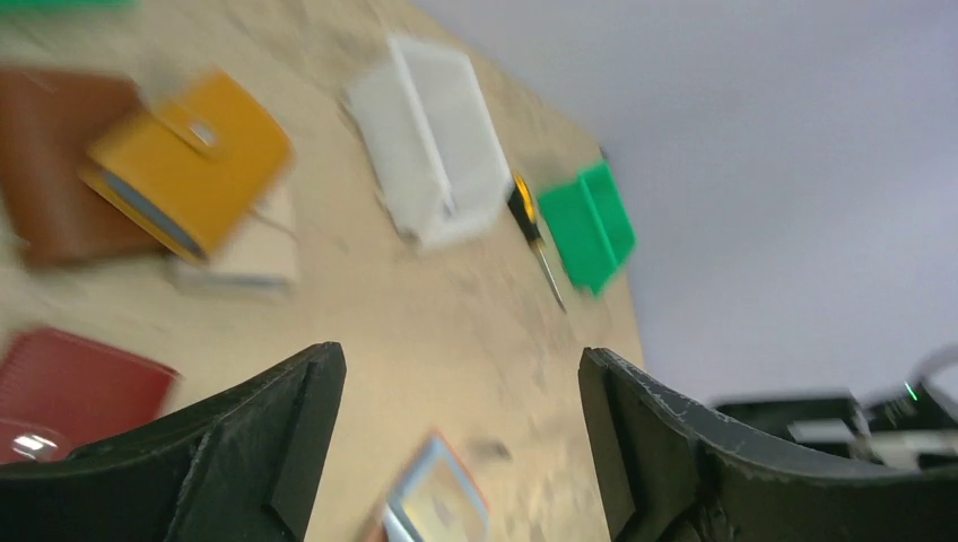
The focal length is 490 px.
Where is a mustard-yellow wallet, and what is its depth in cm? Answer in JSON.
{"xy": [191, 158], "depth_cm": 27.7}
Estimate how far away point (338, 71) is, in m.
0.463
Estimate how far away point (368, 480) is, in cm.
37.6
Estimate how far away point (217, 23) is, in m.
0.375
